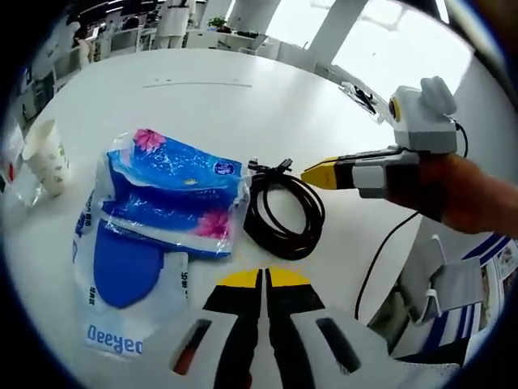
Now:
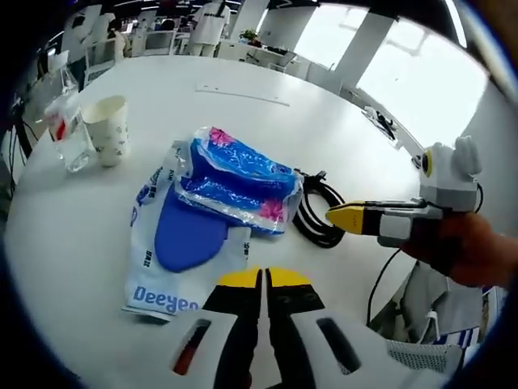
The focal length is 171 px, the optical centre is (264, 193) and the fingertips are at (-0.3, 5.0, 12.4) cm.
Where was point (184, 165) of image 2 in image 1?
[105, 186]
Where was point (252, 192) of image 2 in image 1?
[188, 205]
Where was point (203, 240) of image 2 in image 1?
[139, 271]
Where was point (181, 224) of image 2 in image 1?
[115, 255]
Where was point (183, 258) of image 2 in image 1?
[121, 294]
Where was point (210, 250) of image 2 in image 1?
[147, 282]
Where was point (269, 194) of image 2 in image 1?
[209, 205]
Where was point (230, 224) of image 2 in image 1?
[164, 250]
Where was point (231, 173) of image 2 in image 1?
[153, 187]
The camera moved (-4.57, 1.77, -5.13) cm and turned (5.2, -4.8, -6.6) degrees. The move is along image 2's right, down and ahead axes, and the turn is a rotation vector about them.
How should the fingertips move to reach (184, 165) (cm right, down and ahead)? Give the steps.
Same point in image 1: (105, 186)
Lens distortion: too large to triangulate
Depth by eye ≈ 16.1 cm
Right of the camera ≈ -8.3 cm
Down from the camera ≈ -2.9 cm
From the fingertips = (right, down, depth) - fingertips = (-8.3, -2.9, 16.1) - (-0.3, 5.0, 12.4) = (-8.0, -7.9, 3.7) cm
Between the fingers? no
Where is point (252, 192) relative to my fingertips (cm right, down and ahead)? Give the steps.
Same point in image 1: (188, 205)
Lens distortion: too large to triangulate
Depth by eye ≈ 19.3 cm
Right of the camera = (x - centre x) * depth / focal length = (252 - 264) * 19.3 / 171 = -1.4 cm
Down from the camera = (y - centre y) * depth / focal length = (192 - 193) * 19.3 / 171 = -0.1 cm
From the fingertips = (right, down, depth) - fingertips = (-1.4, -0.1, 19.3) - (-0.3, 5.0, 12.4) = (-1.1, -5.1, 6.9) cm
Between the fingers? no
